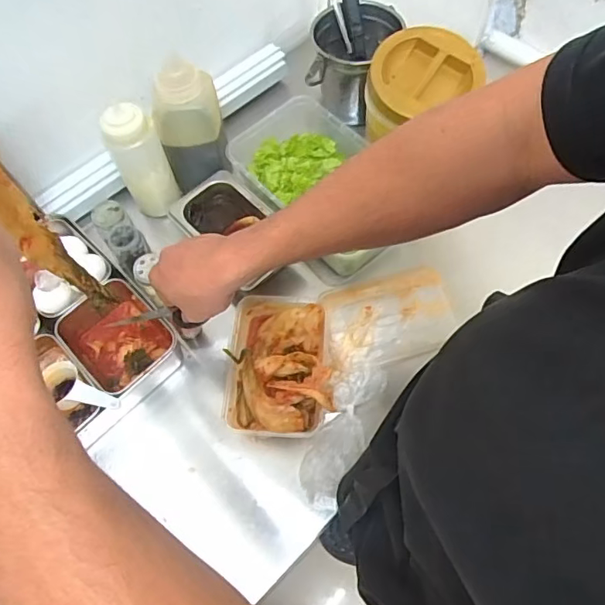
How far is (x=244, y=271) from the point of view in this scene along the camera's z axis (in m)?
0.43

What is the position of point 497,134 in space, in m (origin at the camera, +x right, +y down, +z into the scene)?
(0.125, -0.108, 0.326)

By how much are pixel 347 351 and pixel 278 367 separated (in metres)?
0.10

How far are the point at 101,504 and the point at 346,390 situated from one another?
1.490 ft

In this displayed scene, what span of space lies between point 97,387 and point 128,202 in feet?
0.97

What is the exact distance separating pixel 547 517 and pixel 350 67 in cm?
65.8

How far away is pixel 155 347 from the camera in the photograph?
0.64 m

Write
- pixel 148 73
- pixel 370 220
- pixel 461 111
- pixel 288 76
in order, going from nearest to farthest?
pixel 461 111 < pixel 370 220 < pixel 148 73 < pixel 288 76

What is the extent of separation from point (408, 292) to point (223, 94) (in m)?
0.42

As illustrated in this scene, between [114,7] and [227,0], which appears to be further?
[227,0]

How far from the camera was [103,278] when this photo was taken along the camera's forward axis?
64.7 cm

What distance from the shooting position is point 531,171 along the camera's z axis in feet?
1.09

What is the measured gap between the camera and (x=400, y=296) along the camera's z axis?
0.66 m

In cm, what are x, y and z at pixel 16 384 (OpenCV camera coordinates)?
(-10.1, 2.9, 17.9)

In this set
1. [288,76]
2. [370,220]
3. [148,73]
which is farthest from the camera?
[288,76]

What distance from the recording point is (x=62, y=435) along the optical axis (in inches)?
7.15

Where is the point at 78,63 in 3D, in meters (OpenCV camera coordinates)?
(-0.287, -0.307, 0.650)

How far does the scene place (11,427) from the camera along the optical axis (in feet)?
0.57

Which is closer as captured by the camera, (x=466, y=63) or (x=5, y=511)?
(x=5, y=511)

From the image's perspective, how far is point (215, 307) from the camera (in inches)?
18.68

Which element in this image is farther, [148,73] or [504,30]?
[504,30]

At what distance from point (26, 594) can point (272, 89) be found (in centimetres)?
82.6

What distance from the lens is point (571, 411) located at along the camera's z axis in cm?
22.0
